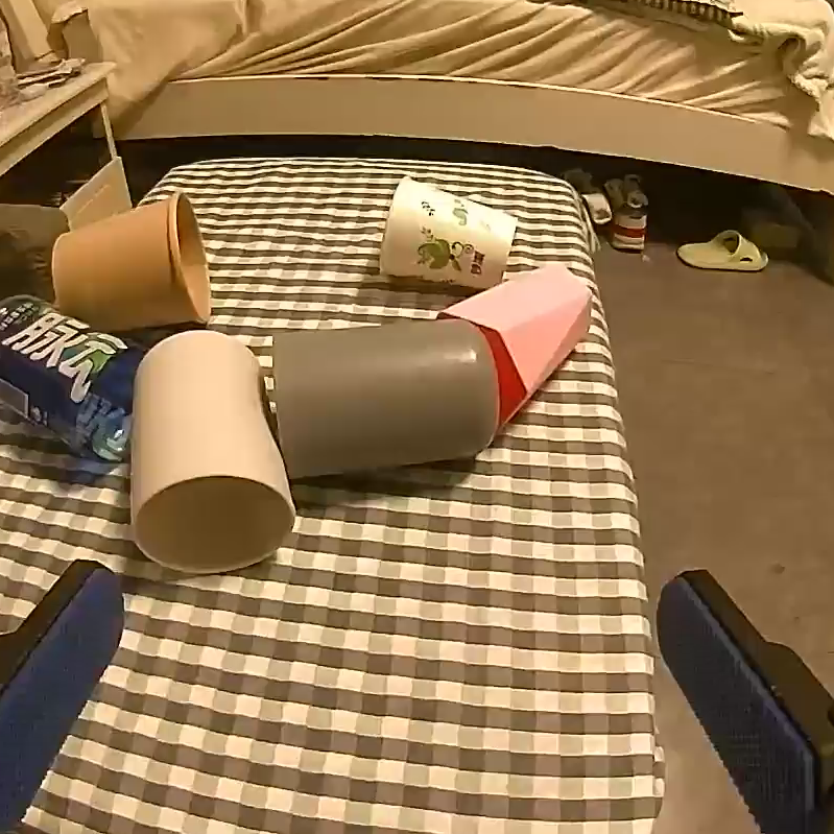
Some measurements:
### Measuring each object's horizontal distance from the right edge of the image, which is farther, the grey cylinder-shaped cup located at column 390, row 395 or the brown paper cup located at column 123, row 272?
the brown paper cup

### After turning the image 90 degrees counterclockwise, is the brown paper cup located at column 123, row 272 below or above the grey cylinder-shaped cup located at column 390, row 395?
below

